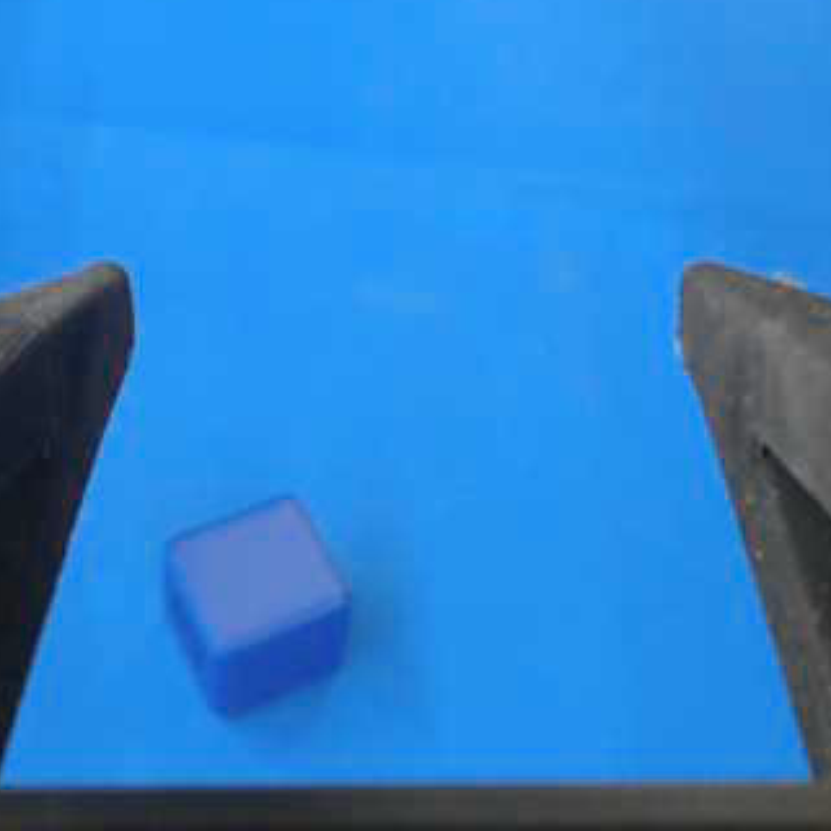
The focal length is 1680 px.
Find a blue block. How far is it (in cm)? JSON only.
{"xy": [257, 601], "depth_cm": 44.6}
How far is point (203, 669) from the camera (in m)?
0.456
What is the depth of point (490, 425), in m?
0.541
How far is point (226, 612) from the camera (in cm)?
44.2
